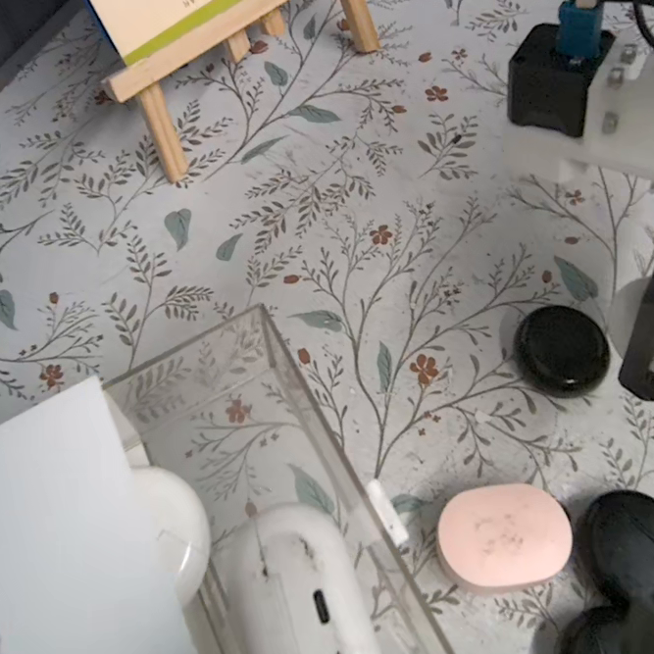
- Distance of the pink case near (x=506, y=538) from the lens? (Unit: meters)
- That's 0.288 m.
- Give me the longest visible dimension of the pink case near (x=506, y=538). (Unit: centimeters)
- It's about 5.9 cm long.
